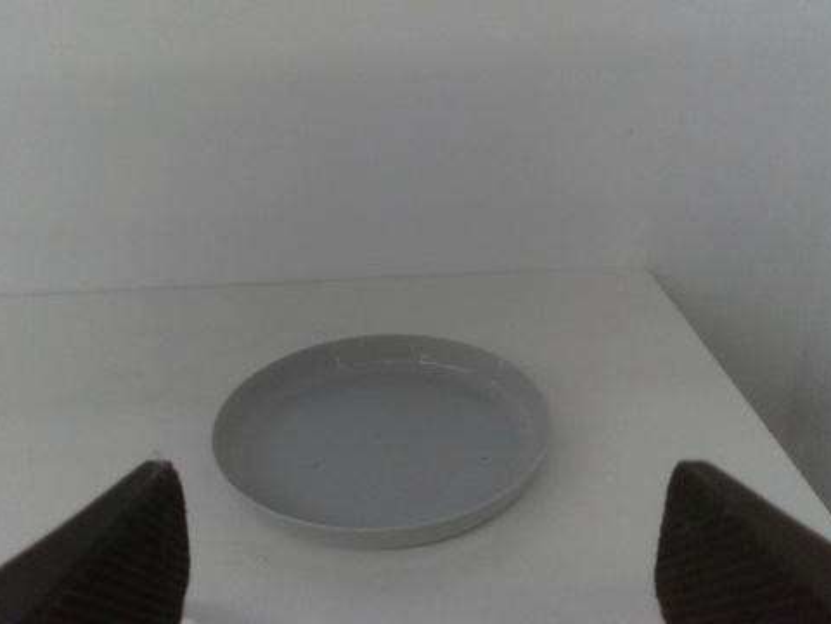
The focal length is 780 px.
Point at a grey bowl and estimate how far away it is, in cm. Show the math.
Position in the image: (378, 439)
Endpoints: (213, 441), (546, 441)
Size in the image = 546 - 213 = 333 px
Physical size ≈ 18.4 cm
Depth = focal length × physical size / size in the image = 780 × 18.4 / 333 = 43.1 cm
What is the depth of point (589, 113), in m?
0.589
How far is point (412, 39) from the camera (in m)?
0.563
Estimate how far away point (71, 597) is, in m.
0.081
